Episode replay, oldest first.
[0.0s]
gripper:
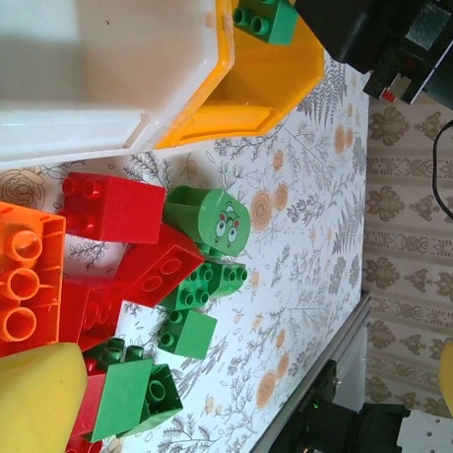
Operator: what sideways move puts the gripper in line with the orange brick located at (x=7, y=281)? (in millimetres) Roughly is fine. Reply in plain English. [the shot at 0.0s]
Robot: Roughly 104 millimetres to the left for the orange brick located at (x=7, y=281).
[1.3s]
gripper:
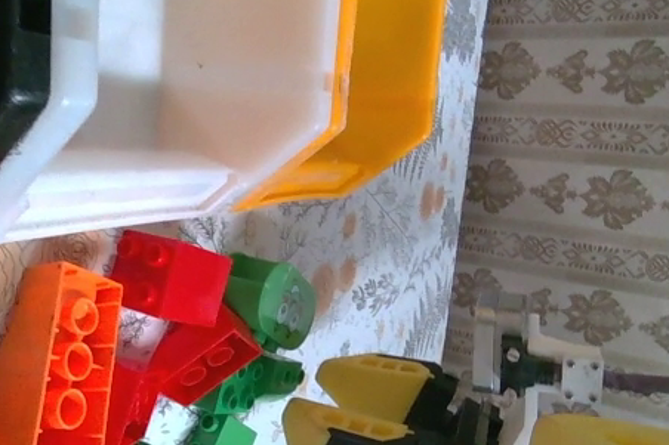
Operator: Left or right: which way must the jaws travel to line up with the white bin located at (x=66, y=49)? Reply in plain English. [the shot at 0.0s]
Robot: Looks like left.
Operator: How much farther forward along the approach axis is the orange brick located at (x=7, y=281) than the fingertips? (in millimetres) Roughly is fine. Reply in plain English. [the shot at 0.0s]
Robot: 54 millimetres forward.
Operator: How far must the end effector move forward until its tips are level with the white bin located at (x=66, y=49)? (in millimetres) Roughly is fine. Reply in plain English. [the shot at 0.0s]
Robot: The white bin located at (x=66, y=49): 133 millimetres.
